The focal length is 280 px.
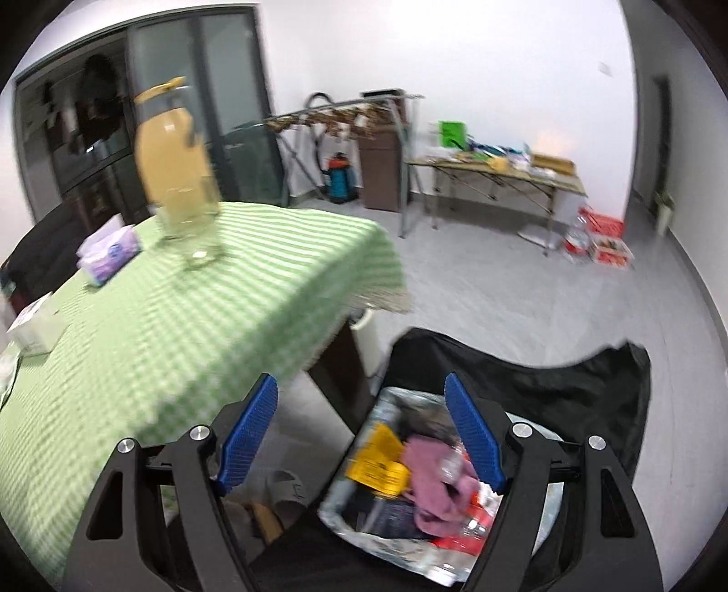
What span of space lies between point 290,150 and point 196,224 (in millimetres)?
2471

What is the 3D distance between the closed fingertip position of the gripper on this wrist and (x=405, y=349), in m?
0.37

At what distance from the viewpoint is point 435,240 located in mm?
1764

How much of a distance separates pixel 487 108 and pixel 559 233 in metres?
1.03

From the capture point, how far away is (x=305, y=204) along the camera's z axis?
2.70 meters

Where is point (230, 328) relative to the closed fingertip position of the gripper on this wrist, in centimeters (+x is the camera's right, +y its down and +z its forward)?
(-11.2, -1.5, 8.8)

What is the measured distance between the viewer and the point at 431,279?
145.0 centimetres

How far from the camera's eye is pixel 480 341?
42.89 inches

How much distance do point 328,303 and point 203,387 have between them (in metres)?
0.15

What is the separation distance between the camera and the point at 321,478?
75.3 cm

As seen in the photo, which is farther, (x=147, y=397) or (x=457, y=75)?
(x=457, y=75)

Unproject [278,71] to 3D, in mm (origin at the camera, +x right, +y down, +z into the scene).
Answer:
(-797, -2177, 1903)

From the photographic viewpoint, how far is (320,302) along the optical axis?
279 mm

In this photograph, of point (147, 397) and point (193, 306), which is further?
point (193, 306)

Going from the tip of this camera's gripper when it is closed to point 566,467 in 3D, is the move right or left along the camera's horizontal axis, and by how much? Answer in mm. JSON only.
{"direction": "right", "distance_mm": 57}

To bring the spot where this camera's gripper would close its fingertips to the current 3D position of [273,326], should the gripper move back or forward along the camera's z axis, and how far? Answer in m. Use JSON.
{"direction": "forward", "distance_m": 0.105}

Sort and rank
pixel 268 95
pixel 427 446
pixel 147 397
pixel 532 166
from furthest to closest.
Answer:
pixel 268 95
pixel 532 166
pixel 427 446
pixel 147 397

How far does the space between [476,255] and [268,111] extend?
2225 millimetres

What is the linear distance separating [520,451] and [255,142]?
279.8cm

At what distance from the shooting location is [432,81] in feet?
5.16

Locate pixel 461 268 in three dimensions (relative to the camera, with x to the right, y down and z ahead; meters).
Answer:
(0.553, -0.187, 1.495)

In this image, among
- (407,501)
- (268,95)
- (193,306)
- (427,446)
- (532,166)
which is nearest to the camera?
(193,306)

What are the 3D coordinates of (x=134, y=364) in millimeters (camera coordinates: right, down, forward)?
(-211, 57, 192)

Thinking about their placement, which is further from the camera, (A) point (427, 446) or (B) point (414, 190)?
(B) point (414, 190)

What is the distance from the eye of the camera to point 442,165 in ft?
5.09

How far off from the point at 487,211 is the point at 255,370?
7.379 feet

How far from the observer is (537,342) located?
1025mm
